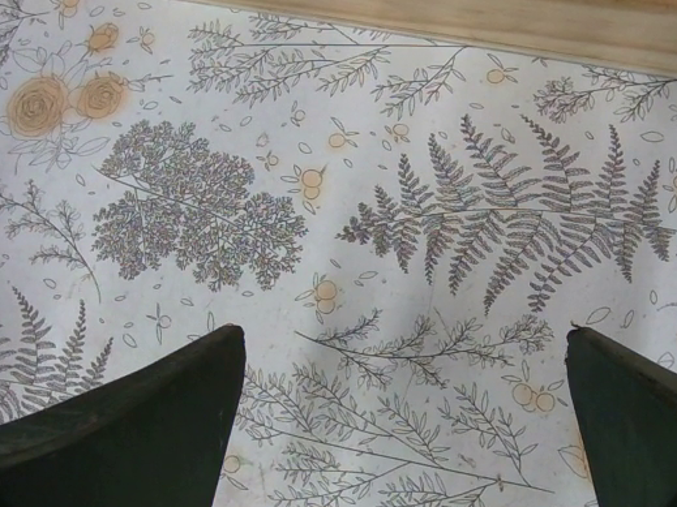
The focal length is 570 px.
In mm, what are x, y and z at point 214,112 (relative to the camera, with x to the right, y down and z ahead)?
(-66, -77, 322)

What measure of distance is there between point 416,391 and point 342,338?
1.72 inches

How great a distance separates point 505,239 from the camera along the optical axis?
0.263 meters

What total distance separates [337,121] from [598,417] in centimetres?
21.9

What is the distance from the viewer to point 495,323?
255 mm

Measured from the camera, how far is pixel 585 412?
5.04 inches

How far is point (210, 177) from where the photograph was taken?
31.3 cm

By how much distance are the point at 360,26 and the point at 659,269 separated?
0.653 feet

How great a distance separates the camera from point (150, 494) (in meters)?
0.099

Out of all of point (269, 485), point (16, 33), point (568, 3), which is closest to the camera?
point (568, 3)

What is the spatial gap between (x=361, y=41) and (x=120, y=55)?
0.144 meters

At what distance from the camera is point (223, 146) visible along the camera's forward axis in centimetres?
31.6

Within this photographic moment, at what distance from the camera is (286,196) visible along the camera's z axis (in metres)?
0.299

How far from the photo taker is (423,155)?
0.285 meters

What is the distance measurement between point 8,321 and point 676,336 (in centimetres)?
33.6

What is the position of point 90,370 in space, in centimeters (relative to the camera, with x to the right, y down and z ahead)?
(-12.5, 6.0, 30.2)

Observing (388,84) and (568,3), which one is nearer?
(568,3)

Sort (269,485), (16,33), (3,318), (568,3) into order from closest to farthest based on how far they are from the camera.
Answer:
(568,3) < (269,485) < (3,318) < (16,33)

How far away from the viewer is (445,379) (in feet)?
0.834

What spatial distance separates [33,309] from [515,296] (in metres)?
0.252

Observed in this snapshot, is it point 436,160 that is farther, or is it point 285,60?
point 285,60

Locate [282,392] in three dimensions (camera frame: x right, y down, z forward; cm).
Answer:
(-2.6, 6.7, 27.3)

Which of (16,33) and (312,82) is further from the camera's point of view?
(16,33)
